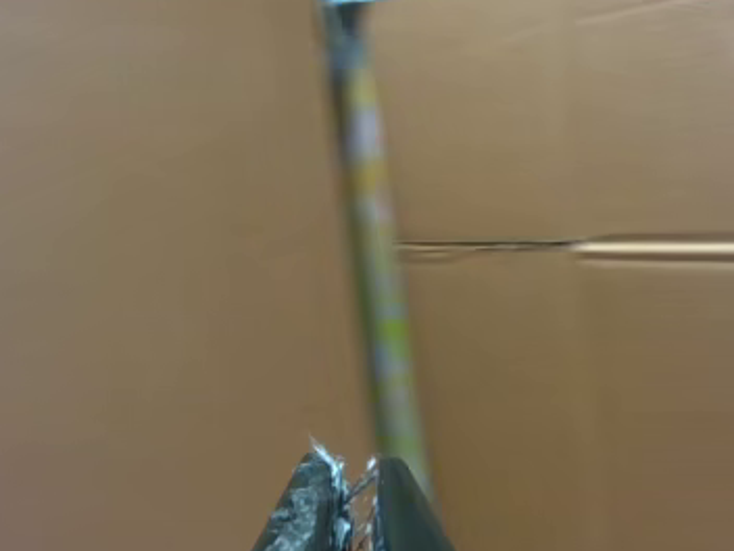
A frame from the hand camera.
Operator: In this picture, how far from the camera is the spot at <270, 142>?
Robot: 0.546 m
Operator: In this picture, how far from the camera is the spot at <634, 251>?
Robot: 0.517 m
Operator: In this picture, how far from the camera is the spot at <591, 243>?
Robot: 0.540 m
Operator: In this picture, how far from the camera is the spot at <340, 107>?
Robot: 0.623 m
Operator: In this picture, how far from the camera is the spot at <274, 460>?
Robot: 0.591 m
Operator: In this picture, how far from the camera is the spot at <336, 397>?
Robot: 0.627 m
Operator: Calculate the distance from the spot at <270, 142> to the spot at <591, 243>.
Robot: 0.271 m
